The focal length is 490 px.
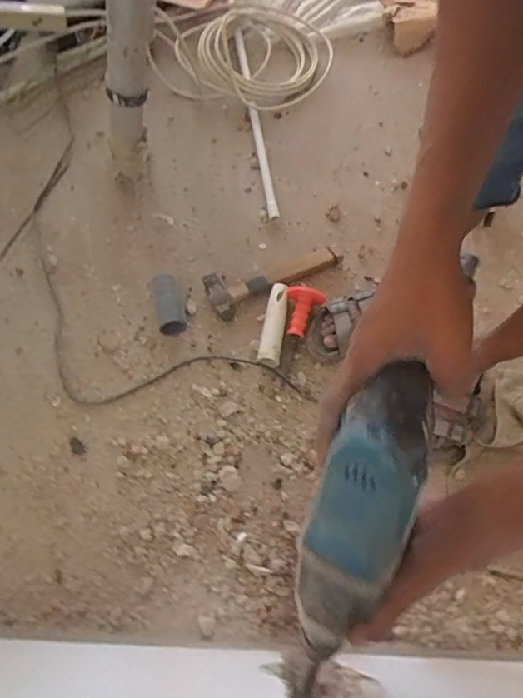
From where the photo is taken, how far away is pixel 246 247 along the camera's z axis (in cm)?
109.1

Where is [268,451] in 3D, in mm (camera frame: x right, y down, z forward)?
(13, 190, 911)

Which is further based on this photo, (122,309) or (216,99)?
(216,99)

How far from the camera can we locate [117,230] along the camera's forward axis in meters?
1.102

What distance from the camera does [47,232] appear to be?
3.589 feet

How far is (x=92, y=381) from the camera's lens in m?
0.957

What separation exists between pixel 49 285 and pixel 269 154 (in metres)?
0.587

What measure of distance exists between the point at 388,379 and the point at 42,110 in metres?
1.260

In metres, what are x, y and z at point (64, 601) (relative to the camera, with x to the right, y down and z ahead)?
(-0.322, 0.414, 0.806)

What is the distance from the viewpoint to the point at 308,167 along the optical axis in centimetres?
117.2

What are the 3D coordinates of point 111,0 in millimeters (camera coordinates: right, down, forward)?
(-236, -548, 774)

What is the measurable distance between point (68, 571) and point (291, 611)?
0.377m

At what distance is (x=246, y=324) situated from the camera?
1016 mm

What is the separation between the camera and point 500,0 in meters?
0.286

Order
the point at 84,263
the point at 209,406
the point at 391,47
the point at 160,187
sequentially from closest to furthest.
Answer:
the point at 209,406, the point at 84,263, the point at 160,187, the point at 391,47

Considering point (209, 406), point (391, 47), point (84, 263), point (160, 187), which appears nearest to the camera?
point (209, 406)

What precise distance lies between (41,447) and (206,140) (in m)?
0.796

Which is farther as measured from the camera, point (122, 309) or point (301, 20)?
point (301, 20)

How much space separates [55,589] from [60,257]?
0.651 meters

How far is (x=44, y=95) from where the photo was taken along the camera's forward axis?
3.991ft

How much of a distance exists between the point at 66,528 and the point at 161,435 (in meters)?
0.225

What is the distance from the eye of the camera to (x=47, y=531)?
854 mm

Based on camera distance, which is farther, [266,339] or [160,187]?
[160,187]
